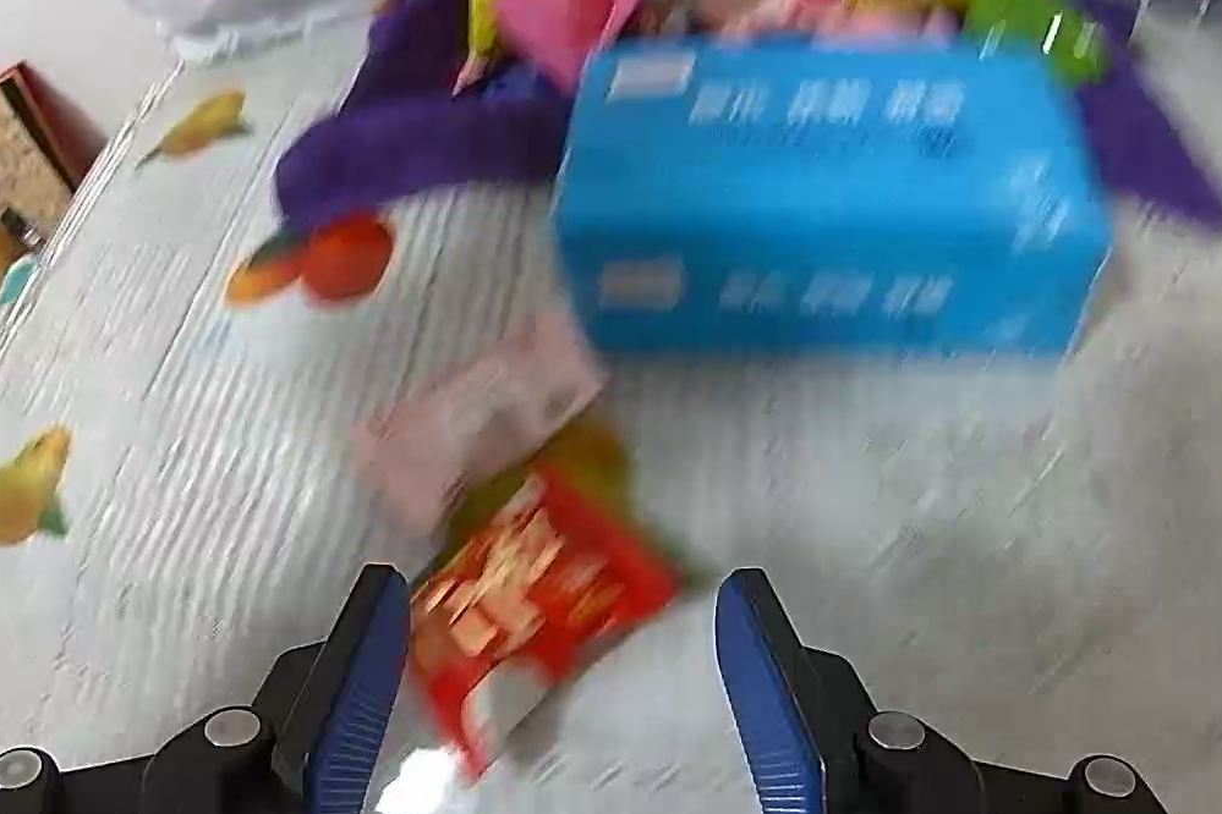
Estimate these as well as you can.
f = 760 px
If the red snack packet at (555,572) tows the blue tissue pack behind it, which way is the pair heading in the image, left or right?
Left.
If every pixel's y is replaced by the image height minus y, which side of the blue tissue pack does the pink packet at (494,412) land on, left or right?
Left.
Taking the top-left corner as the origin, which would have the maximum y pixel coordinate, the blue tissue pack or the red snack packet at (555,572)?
The red snack packet.
